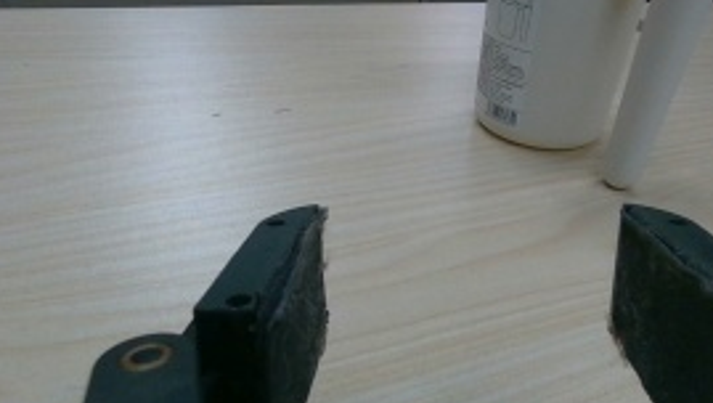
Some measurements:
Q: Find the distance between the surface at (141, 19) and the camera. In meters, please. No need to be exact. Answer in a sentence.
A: From the look of it, the surface at (141, 19) is 0.40 meters from the camera.
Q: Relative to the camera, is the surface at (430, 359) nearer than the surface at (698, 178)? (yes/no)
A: yes
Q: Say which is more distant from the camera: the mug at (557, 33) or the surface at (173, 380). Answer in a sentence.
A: As for the mug at (557, 33) and the surface at (173, 380), the farther away is the mug at (557, 33).
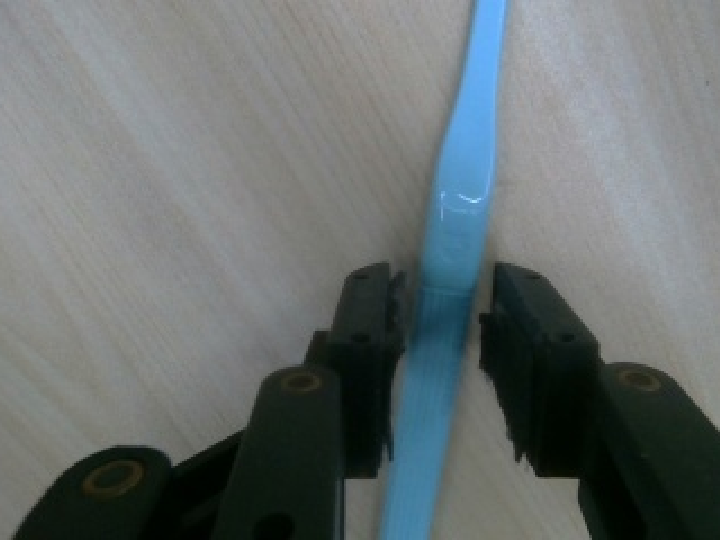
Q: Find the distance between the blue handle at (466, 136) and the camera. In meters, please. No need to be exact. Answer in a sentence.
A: From the look of it, the blue handle at (466, 136) is 0.10 meters from the camera.
